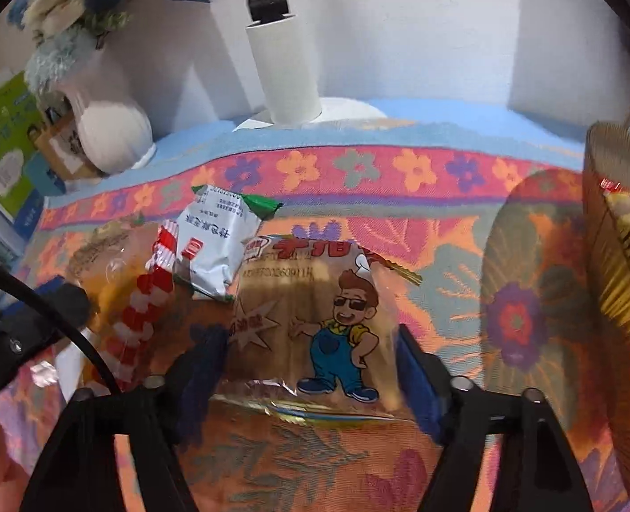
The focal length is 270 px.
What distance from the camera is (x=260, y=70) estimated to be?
0.19m

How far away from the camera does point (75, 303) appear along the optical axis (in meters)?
0.07

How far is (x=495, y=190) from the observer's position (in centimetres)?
14.6

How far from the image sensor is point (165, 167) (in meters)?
0.22

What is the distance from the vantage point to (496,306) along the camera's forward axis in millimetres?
114

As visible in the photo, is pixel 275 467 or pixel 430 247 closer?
pixel 275 467

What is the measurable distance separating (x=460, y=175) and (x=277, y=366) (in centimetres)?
15.4

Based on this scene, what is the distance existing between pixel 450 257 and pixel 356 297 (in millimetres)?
69

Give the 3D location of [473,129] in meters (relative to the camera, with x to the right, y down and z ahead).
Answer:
(0.156, -0.123, 0.213)

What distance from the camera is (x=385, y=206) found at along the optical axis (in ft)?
0.50

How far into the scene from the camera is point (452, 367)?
0.10 m

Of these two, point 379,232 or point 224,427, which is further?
point 379,232

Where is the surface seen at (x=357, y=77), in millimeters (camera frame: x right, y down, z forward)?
(47, -192, 247)

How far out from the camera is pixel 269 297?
0.10 m

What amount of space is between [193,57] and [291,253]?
28.4cm

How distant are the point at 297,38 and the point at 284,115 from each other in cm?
7.3

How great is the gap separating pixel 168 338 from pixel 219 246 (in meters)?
0.06

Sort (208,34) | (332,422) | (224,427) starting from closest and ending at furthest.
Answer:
1. (332,422)
2. (224,427)
3. (208,34)

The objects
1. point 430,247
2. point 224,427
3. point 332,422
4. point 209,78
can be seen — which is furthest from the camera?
point 209,78

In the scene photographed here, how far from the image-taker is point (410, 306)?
0.12 meters

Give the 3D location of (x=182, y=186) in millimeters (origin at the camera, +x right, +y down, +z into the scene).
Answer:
(-105, -56, 194)

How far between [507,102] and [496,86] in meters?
0.03

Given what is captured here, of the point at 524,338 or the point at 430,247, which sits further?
the point at 430,247
